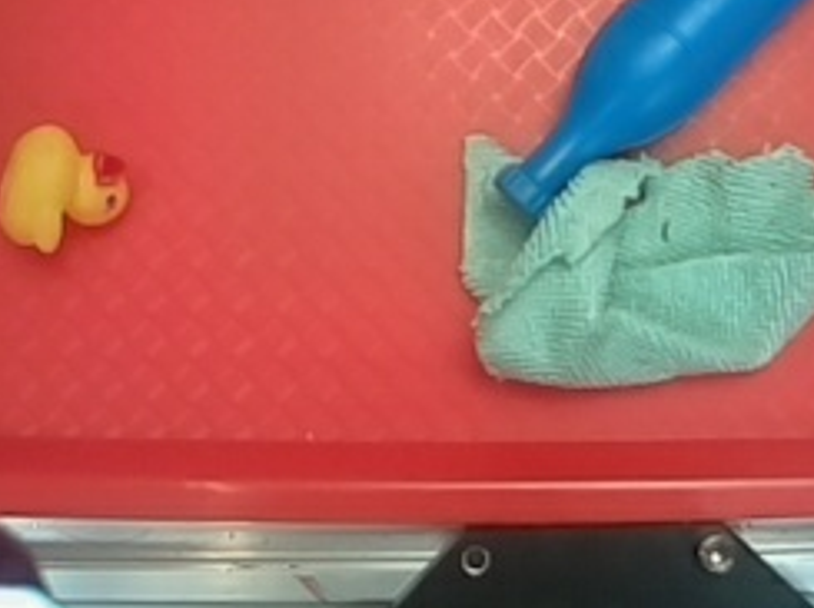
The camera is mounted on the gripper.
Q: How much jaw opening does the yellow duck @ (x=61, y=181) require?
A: 0.027 m
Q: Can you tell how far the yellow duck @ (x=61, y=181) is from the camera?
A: 0.273 m
